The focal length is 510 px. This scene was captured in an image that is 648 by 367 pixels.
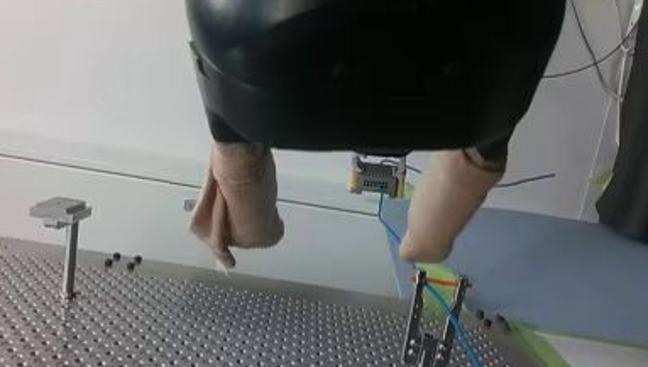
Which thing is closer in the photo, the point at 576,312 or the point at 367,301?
the point at 367,301

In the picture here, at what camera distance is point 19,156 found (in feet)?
3.735

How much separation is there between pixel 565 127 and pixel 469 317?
0.874 meters

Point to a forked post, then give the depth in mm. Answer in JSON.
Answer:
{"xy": [413, 323], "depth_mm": 336}

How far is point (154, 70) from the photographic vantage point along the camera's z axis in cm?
131.3

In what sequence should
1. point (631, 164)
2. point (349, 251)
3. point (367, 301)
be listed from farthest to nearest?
point (631, 164), point (349, 251), point (367, 301)

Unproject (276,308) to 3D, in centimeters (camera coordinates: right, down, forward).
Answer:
(-6.0, 15.9, 64.8)

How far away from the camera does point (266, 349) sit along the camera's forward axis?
0.539 m

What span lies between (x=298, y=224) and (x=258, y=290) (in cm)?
50.0

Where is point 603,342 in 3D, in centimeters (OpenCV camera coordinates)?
(41.2, 23.5, 76.1)

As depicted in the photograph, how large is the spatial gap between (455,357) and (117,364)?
37.2 centimetres

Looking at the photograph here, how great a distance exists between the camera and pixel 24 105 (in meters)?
1.310

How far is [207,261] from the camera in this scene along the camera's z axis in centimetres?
118.4

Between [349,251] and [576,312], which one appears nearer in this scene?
[576,312]

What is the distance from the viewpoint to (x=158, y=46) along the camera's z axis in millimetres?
1306

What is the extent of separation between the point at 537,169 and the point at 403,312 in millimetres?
871

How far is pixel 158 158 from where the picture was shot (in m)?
1.316

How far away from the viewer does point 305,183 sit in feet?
4.278
